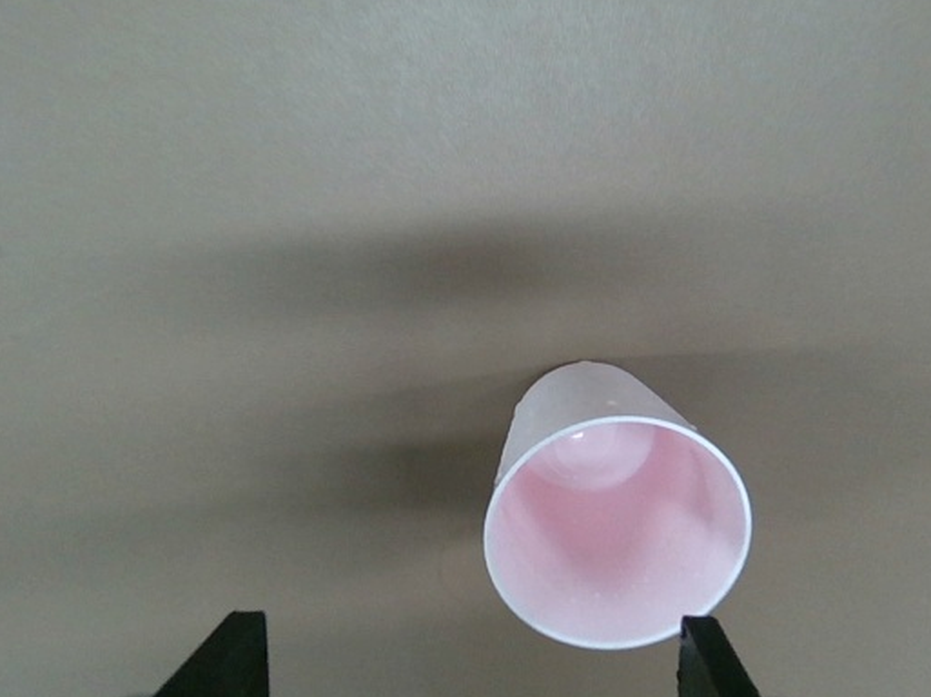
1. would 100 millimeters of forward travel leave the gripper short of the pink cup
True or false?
False.
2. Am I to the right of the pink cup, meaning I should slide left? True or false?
False.
